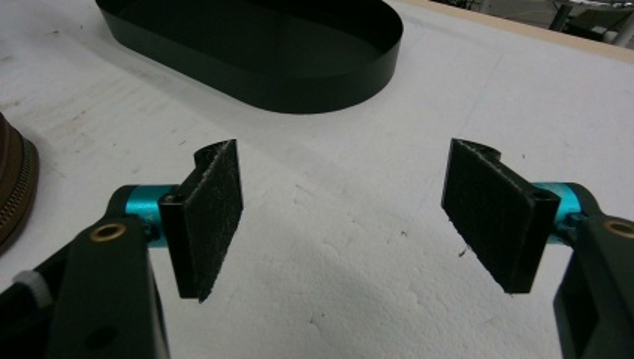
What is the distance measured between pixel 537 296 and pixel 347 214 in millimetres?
94

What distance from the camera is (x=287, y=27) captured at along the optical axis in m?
0.311

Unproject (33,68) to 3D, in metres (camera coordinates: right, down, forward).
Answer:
(-0.236, -0.093, 0.269)

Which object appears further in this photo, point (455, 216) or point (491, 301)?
point (491, 301)

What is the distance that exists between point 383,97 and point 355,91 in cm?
2.7

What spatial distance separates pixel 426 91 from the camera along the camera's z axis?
9.62 inches

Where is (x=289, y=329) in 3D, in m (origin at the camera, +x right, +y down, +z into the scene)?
(-0.011, 0.064, 0.137)

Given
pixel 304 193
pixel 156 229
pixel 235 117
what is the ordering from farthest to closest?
pixel 235 117, pixel 304 193, pixel 156 229

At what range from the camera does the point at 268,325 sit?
138 mm

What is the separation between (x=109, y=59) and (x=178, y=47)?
8.7 cm

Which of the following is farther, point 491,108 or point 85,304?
point 491,108

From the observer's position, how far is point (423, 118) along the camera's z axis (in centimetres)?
22.4

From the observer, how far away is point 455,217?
4.06 inches

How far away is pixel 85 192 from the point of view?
7.27 inches

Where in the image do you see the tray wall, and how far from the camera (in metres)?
(286, 83), 0.210 metres

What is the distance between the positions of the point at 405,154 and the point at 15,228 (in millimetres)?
216

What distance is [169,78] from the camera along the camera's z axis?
0.845 ft

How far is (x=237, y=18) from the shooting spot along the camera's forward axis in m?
0.324
